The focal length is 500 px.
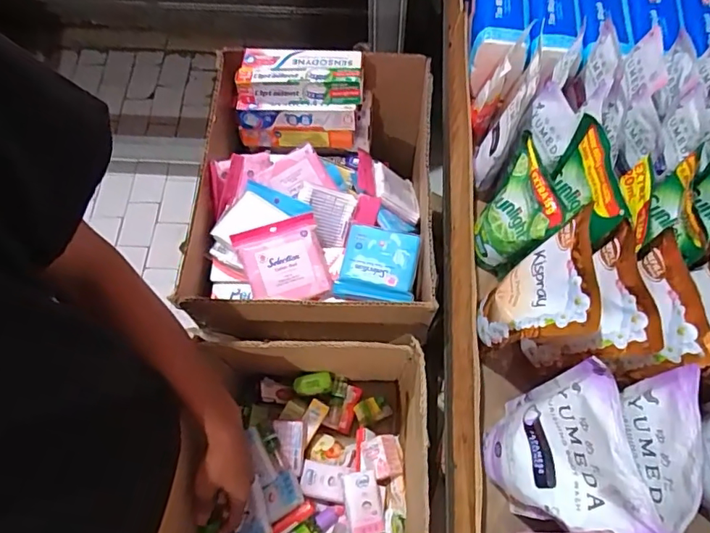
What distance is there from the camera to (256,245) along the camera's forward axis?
0.611 m

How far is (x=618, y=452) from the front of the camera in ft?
1.129

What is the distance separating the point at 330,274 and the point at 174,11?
1472mm

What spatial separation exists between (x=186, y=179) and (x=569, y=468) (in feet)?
4.689

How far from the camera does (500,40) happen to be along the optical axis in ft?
2.030

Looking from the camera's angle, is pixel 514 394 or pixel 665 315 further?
pixel 514 394

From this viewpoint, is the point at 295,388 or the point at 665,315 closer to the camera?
the point at 665,315

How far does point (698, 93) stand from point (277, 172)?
1.638 ft

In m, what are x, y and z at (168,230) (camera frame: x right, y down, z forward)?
(-0.558, -0.106, 1.538)

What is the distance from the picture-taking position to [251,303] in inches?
22.59

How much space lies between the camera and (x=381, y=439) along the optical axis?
726 millimetres

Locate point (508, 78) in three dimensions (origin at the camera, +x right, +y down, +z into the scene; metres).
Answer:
(0.200, -0.243, 0.647)

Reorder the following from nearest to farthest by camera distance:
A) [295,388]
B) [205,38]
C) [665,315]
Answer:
[665,315]
[295,388]
[205,38]

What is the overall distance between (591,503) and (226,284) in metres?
0.460

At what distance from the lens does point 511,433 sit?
0.457m

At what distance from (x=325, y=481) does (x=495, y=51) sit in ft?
2.046

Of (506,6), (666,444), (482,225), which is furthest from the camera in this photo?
(506,6)

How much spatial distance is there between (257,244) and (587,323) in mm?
379

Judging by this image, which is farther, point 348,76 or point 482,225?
point 348,76

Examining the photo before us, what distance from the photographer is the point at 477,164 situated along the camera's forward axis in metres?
0.613

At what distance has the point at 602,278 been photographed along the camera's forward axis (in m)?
0.431

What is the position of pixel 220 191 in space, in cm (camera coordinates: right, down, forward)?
(-17.7, -9.8, 67.6)

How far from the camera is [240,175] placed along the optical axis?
67.2 centimetres
